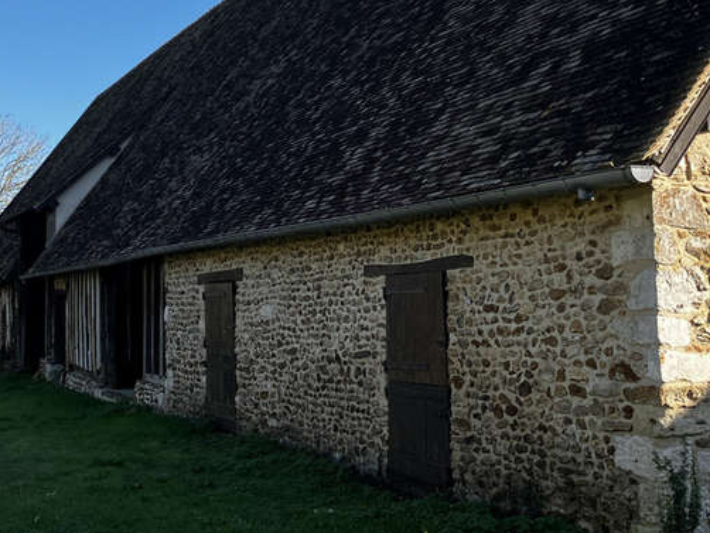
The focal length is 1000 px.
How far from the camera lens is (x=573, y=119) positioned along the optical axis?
304 inches

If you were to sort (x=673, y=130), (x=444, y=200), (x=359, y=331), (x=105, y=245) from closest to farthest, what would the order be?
(x=673, y=130), (x=444, y=200), (x=359, y=331), (x=105, y=245)

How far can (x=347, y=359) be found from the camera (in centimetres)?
1068

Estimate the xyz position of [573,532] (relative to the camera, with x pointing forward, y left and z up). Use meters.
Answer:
(7.69, -1.58, -1.93)

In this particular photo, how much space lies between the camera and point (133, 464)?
37.2 feet

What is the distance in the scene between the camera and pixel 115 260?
608 inches

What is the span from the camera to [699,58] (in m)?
7.03

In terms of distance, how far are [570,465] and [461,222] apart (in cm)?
230

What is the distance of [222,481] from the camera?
10.3 metres

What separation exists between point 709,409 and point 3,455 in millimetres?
8243

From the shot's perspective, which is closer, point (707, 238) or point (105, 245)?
point (707, 238)

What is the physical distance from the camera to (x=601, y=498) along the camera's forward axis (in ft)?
24.7

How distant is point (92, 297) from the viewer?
721 inches

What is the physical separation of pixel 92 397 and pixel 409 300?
10.2m

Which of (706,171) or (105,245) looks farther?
(105,245)

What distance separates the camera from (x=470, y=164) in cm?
852

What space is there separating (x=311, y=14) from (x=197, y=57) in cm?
582

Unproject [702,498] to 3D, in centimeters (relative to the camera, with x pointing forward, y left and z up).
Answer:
(725, -236, -157)

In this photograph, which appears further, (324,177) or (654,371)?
(324,177)

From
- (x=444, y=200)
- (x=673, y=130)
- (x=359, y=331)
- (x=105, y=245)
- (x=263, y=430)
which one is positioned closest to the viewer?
(x=673, y=130)

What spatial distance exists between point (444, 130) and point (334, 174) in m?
1.77

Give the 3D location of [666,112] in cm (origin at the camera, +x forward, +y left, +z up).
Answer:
(689, -208, 104)

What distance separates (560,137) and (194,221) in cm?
694
